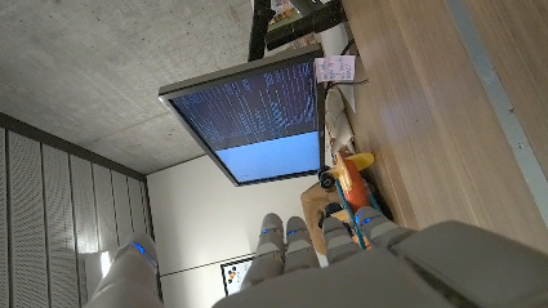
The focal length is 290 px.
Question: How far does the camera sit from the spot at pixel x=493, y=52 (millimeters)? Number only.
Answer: 252

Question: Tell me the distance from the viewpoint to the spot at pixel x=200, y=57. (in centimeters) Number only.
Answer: 150.7

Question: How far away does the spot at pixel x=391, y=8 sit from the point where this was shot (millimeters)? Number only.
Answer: 411

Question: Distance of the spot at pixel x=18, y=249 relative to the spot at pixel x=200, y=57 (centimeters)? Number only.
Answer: 128.6

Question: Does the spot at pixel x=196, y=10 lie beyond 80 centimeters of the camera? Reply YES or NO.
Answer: YES.

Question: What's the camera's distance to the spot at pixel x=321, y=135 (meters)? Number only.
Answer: 0.925

